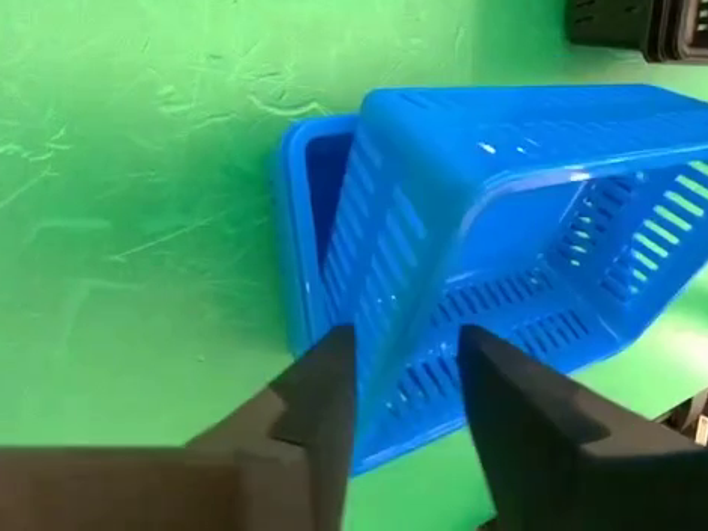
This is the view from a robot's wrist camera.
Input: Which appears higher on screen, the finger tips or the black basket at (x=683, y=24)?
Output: the black basket at (x=683, y=24)
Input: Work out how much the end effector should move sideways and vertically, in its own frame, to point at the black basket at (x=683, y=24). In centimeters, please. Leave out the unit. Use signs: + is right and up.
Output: (11.6, 7.9)
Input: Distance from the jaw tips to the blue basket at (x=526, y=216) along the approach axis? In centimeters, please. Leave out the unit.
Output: 11.5
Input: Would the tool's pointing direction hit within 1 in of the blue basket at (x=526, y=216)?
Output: no
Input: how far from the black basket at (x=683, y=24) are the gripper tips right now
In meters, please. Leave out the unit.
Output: 0.180
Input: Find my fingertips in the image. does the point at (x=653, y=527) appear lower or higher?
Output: lower
